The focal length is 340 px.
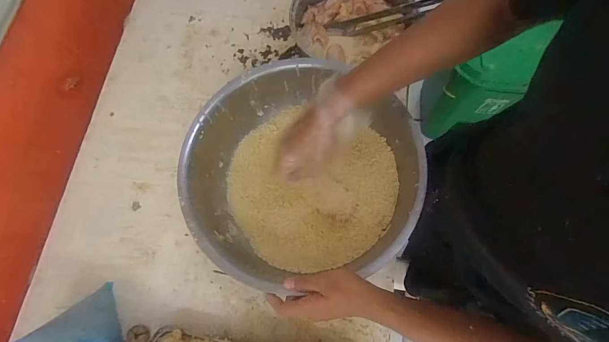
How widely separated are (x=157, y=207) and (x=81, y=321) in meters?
0.220

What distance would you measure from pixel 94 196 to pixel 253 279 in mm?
411

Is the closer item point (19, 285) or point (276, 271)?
point (276, 271)

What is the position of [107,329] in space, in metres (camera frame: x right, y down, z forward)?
(-0.319, 0.256, 0.549)

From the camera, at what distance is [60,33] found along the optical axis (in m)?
0.805

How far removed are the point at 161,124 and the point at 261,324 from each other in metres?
0.452

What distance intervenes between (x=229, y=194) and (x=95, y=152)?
318 mm

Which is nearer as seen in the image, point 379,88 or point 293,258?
point 379,88

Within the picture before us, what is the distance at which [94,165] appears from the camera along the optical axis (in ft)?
2.315

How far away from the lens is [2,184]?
2.334ft

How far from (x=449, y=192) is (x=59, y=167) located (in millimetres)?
853

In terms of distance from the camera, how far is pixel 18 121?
28.75 inches

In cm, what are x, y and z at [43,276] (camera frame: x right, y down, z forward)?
(-49.4, 20.0, 64.4)

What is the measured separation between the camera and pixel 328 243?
1.932 ft

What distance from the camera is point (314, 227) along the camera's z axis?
0.604 m

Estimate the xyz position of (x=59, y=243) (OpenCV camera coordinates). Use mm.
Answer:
(-475, 141, 658)

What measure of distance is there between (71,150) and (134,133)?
237mm

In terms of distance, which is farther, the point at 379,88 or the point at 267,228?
the point at 267,228

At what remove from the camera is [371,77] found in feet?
1.409

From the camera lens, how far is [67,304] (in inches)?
24.77

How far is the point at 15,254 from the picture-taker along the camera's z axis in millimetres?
742

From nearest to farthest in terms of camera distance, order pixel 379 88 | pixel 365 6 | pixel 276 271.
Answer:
pixel 379 88 < pixel 276 271 < pixel 365 6

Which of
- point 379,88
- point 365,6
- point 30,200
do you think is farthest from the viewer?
point 30,200
